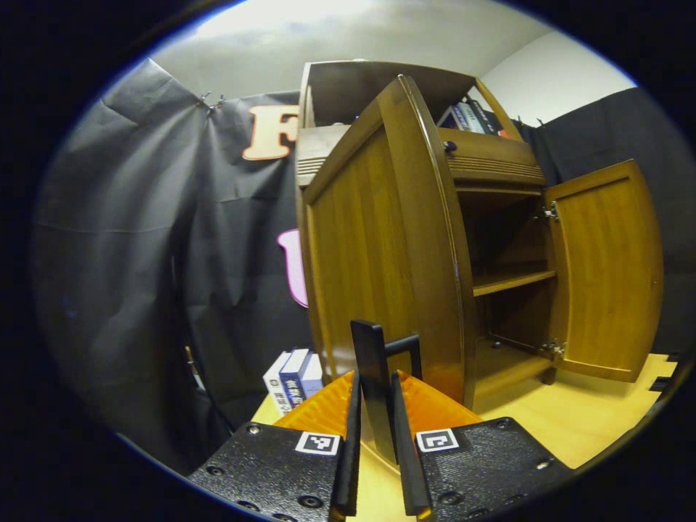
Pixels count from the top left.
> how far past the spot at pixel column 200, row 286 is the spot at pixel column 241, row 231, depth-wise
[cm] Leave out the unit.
13.6
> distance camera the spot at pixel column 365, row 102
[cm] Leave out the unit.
63.7
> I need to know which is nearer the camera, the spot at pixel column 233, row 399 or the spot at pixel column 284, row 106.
spot at pixel column 233, row 399
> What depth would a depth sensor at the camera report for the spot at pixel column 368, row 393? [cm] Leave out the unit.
11.4
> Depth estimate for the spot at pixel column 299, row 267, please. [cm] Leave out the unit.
74.5
